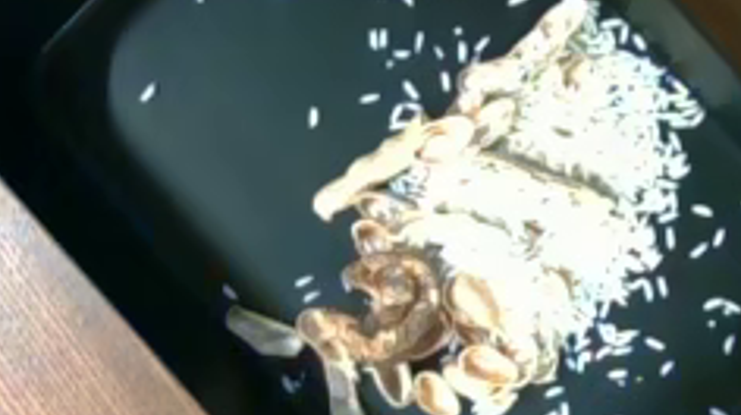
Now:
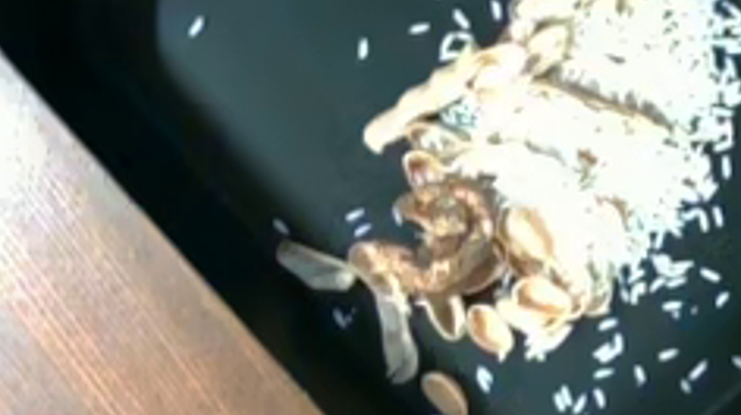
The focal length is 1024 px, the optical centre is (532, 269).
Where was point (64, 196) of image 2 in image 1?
[12, 258]
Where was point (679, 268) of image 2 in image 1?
[625, 337]
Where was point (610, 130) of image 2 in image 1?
[556, 201]
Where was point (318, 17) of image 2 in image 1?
[269, 86]
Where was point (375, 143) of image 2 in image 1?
[324, 211]
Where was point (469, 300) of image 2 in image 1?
[416, 367]
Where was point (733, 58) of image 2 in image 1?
[677, 132]
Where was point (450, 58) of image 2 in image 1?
[399, 128]
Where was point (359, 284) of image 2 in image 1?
[307, 350]
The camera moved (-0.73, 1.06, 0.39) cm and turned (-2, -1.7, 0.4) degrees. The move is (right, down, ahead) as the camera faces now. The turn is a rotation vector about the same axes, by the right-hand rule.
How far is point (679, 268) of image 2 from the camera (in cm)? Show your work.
Match in image 1: (625, 337)
Lens distortion: small
Corrected for the turn = (625, 337) rotated by (2, 1.7, -0.4) degrees = (656, 301)
Shift in y = 301 - 268 = 33 px
Pixels from centre = 301 - 269 = 32 px
Depth = (focal length * move down - pixels from centre * move ahead) / shift = (1024 * 1.06 - 32 * 0.39) / 33 = (1085.44 - 12.48) / 33 = 1072.96 / 33 = 32.5 cm
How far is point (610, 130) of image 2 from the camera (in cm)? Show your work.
Match in image 1: (556, 201)
Lens distortion: small
Corrected for the turn = (556, 201) rotated by (2, 1.7, -0.4) degrees = (586, 165)
Shift in y = 165 - 130 = 35 px
Pixels from centre = 165 - 269 = -104 px
Depth = (focal length * move down - pixels from centre * move ahead) / shift = (1024 * 1.06 - (-104) * 0.39) / 35 = (1085.44 - (-40.56)) / 35 = 1126 / 35 = 32.2 cm
